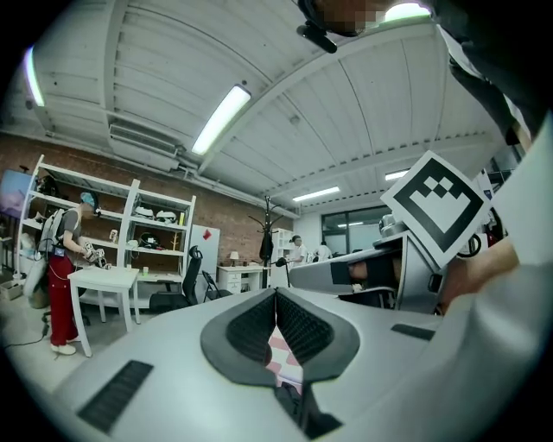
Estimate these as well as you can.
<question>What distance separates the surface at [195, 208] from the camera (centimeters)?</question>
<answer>263.0 cm</answer>
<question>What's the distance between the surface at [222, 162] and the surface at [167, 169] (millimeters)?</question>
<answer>1163 mm</answer>
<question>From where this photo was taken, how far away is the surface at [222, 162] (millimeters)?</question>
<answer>2541 mm</answer>
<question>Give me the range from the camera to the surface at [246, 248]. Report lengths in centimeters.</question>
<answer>349.6 cm</answer>
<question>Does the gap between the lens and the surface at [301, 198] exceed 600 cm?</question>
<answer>no</answer>
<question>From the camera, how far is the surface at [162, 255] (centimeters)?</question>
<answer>198.7 cm</answer>
